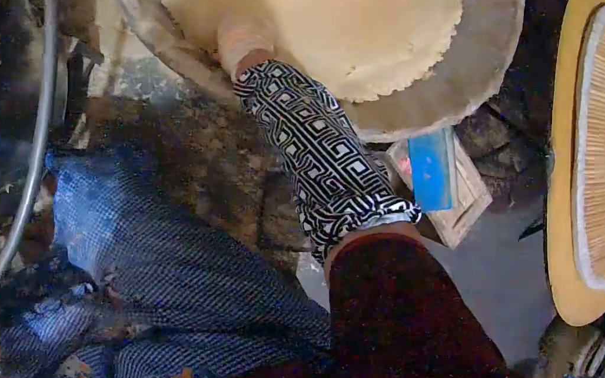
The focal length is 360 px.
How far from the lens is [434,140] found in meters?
0.605

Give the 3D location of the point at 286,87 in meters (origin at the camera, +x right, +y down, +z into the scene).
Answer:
(-0.016, -0.111, 0.388)

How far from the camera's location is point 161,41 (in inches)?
15.76

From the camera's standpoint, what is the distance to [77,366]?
38.7 centimetres

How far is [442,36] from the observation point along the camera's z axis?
61.3cm

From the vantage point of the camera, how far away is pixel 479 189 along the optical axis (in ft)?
2.205

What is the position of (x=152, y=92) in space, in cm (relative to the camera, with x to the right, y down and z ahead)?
(-36.0, -23.4, 80.1)

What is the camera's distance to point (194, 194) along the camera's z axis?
823mm

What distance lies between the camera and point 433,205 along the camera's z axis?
62.4cm

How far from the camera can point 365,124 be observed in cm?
56.8

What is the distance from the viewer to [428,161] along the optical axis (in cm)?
60.9
